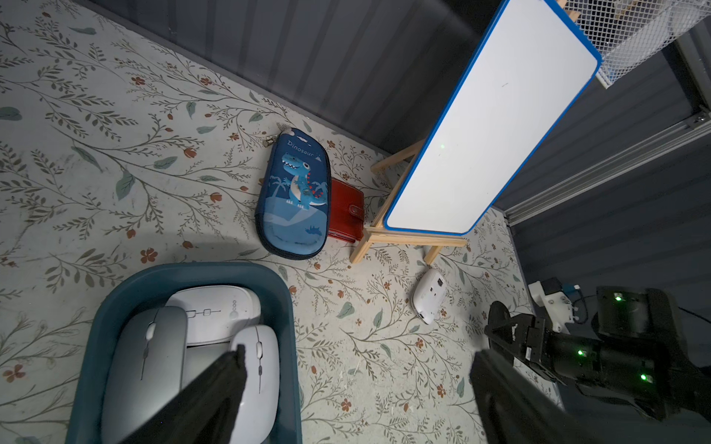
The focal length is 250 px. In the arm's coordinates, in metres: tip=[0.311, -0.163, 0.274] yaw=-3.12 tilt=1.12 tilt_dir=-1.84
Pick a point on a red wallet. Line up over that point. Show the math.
Red wallet: at (346, 211)
Going straight down, the gripper lands at: (242, 382)
Error right in the picture ≈ 0.116 m
Error up in the picture ≈ 0.246 m
Picture right, in the arm's axes = (cos(yaw), sin(yaw)) = (cos(-3.12), sin(-3.12)) = (-1.000, -0.022)
Picture up, in the arm's axes = (-sin(yaw), cos(yaw)) = (0.022, -1.000)
Move = error right × picture right + error up × picture up = 0.116 × (-1.000, -0.022) + 0.246 × (0.022, -1.000) = (-0.111, -0.249) m
Target = tip + move = (0.311, -0.163) + (-0.111, -0.249) = (0.200, -0.412) m
Length of the move = √((-0.111)² + (-0.249)²) = 0.273 m
Lined up already (within 0.02 m)? 0.273 ≥ 0.02, so no
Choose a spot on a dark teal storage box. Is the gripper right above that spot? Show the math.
Dark teal storage box: at (286, 304)
Going straight down, the gripper lands at: (242, 382)
Error right in the picture ≈ 0.022 m
Error up in the picture ≈ 0.070 m
Picture right, in the arm's axes = (cos(yaw), sin(yaw)) = (cos(-3.12), sin(-3.12)) = (-1.000, -0.022)
Picture up, in the arm's axes = (-sin(yaw), cos(yaw)) = (0.022, -1.000)
Move = error right × picture right + error up × picture up = 0.022 × (-1.000, -0.022) + 0.070 × (0.022, -1.000) = (-0.020, -0.070) m
Target = tip + move = (0.311, -0.163) + (-0.020, -0.070) = (0.291, -0.233) m
Length of the move = √((-0.020)² + (-0.070)²) = 0.073 m
Lined up (within 0.02 m)? 0.073 ≥ 0.02, so no
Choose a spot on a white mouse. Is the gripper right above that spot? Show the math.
White mouse: at (429, 295)
Going straight down, the gripper lands at: (242, 382)
Error right in the picture ≈ 0.286 m
Error up in the picture ≈ 0.128 m
Picture right, in the arm's axes = (cos(yaw), sin(yaw)) = (cos(-3.12), sin(-3.12)) = (-1.000, -0.022)
Picture up, in the arm's axes = (-sin(yaw), cos(yaw)) = (0.022, -1.000)
Move = error right × picture right + error up × picture up = 0.286 × (-1.000, -0.022) + 0.128 × (0.022, -1.000) = (-0.283, -0.134) m
Target = tip + move = (0.311, -0.163) + (-0.283, -0.134) = (0.028, -0.297) m
Length of the move = √((-0.283)² + (-0.134)²) = 0.313 m
Lined up (within 0.02 m)? 0.313 ≥ 0.02, so no
